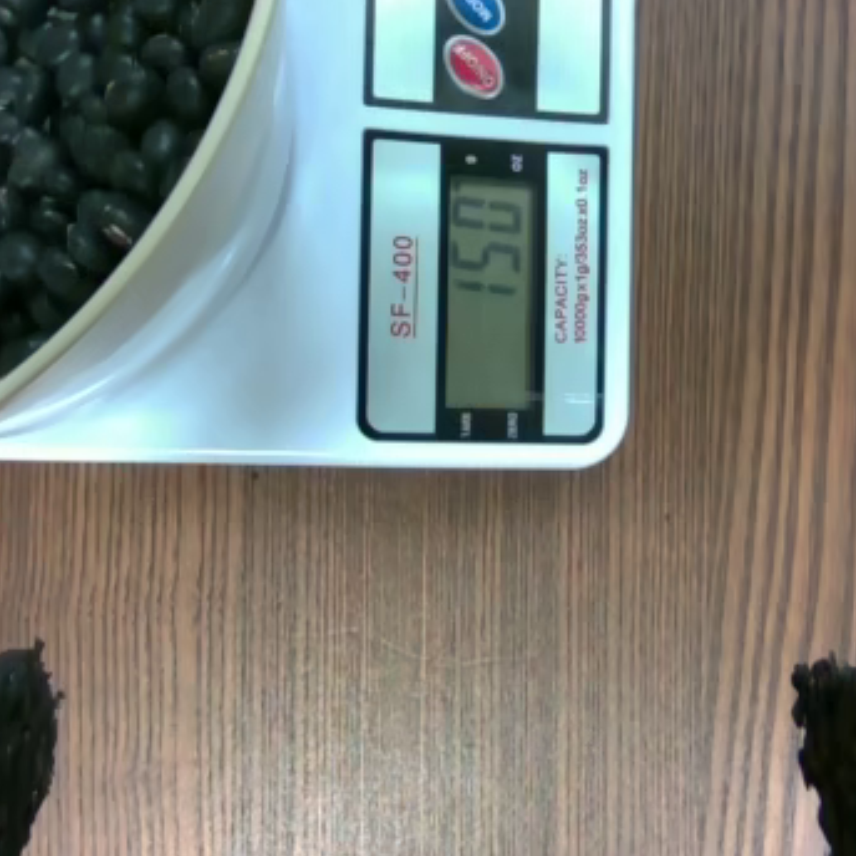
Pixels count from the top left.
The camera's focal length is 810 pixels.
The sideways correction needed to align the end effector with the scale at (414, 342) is 7mm to the left.
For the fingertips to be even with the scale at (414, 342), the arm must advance 96mm.
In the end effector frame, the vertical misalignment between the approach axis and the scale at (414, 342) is 8mm up.
